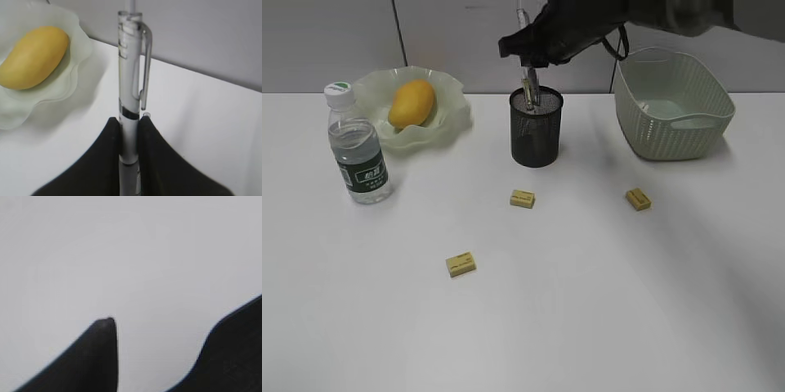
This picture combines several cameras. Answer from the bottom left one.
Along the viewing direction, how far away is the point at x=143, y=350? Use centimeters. 32.6 cm
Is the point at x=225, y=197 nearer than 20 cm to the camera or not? no
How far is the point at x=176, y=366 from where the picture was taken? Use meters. 0.320 m
